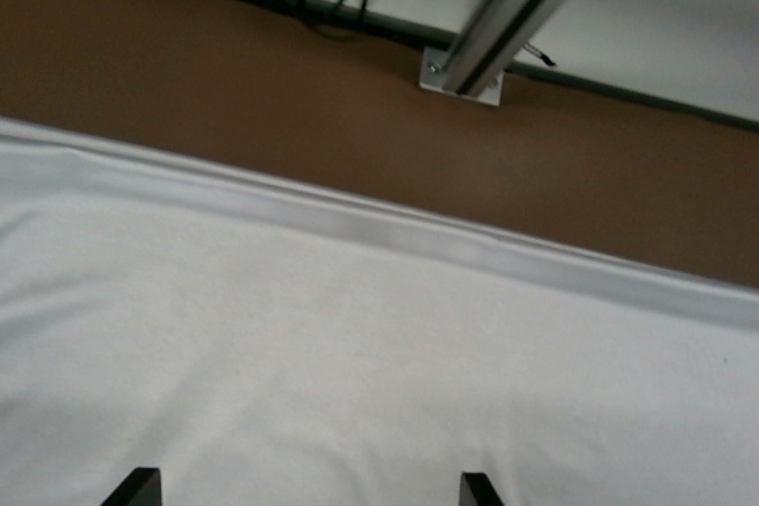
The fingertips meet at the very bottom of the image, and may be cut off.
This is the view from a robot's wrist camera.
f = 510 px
**How far forward along the tool axis does the cloth at 313,350 sit relative to the gripper's fingertips (centimetres)? Round it.**
About 28 cm

